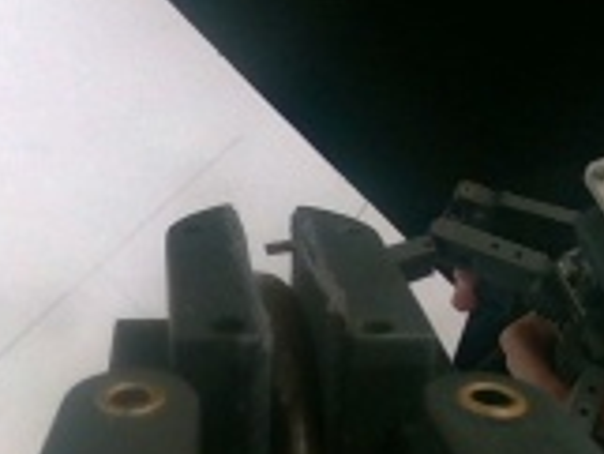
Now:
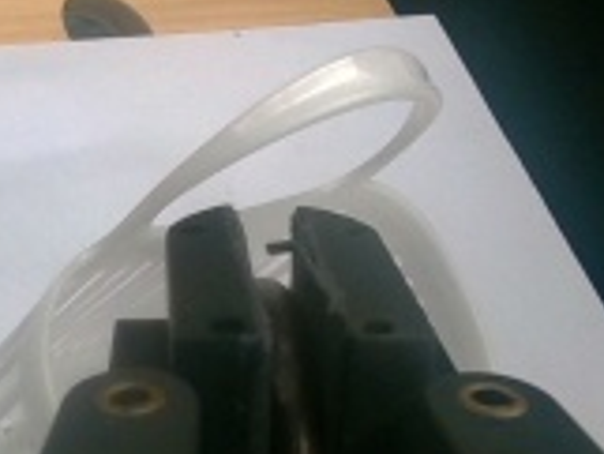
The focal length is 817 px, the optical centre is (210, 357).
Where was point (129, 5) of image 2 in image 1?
out of view
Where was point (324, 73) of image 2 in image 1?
out of view
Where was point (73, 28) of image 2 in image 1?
out of view
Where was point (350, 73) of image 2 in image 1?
out of view
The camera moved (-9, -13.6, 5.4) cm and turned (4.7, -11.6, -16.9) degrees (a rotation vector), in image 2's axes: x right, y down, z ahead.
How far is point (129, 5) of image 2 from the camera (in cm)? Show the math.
Same point in image 1: out of view, so can't triangulate
Depth by eye: about 37.2 cm
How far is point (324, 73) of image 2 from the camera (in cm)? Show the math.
Same point in image 1: out of view, so can't triangulate
Depth by eye: about 14.6 cm
